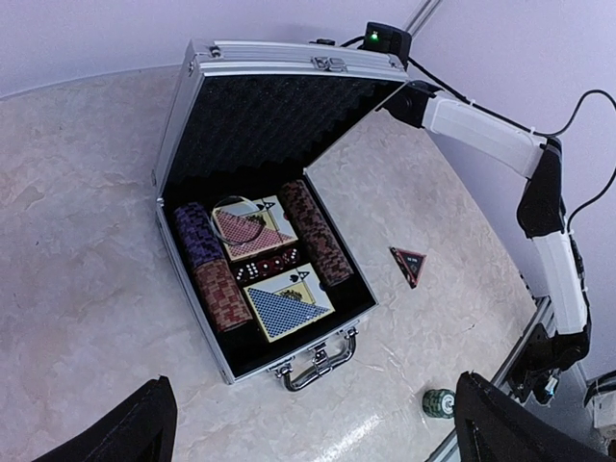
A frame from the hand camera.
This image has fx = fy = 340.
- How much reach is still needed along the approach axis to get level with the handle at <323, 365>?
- ~19.3 centimeters.
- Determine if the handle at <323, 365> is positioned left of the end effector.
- No.
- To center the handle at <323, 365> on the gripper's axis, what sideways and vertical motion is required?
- 1.6 centimeters to the right, 20.2 centimeters down.
